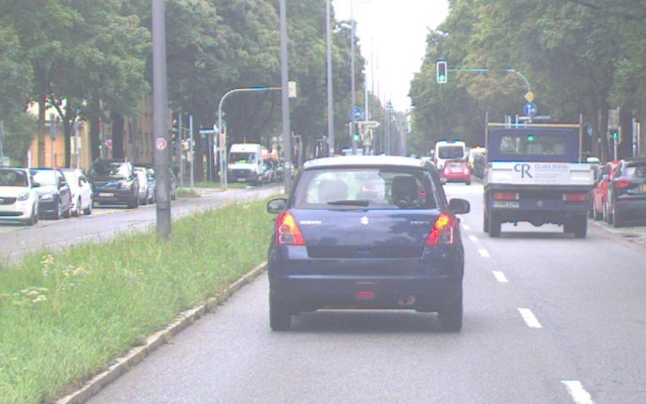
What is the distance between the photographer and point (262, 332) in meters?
23.6

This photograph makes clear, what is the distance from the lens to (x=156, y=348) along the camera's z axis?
20.1 m

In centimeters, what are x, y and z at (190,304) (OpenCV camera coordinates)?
(-113, 86, 2347)

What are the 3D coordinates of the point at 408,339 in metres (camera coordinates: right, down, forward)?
(0.71, 1.13, 22.70)

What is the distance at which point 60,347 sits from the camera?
53.5 ft

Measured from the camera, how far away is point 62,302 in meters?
18.0

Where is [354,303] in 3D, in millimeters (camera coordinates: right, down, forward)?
(257, 821, 22577)

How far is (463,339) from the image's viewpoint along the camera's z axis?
22671 mm

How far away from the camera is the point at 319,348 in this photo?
72.1ft

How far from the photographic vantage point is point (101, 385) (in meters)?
17.0

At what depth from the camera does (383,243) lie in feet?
74.0

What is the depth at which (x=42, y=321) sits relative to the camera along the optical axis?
1835cm

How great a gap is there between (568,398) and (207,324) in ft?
23.5
